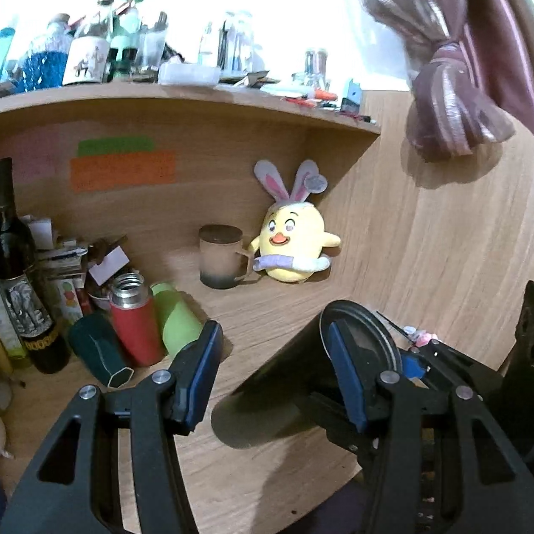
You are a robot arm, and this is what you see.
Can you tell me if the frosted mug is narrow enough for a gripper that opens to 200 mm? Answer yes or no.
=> Yes
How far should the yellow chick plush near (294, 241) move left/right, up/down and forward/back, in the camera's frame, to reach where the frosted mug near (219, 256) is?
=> 148 mm to the left, then 32 mm down, then 36 mm back
